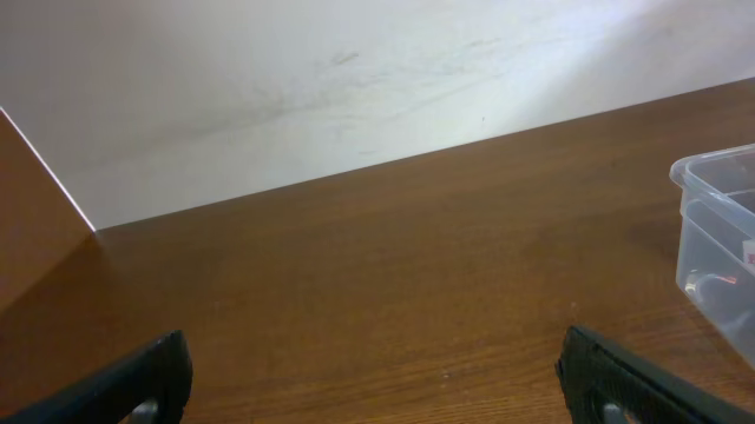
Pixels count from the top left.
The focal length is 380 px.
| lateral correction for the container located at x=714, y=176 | 22.7 centimetres to the right |
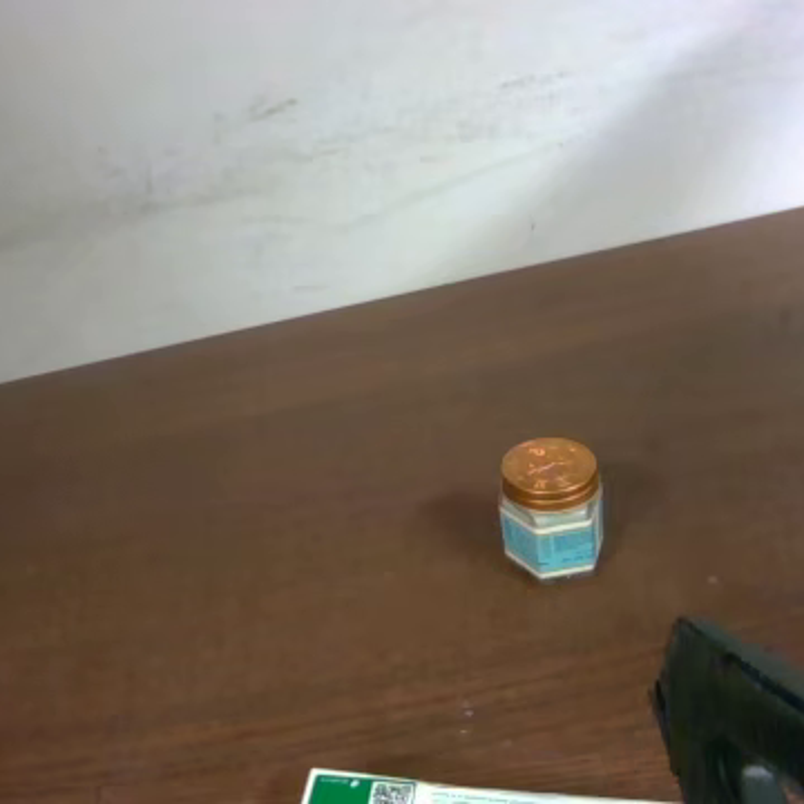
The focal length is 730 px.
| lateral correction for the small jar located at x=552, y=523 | 9.9 centimetres to the right |
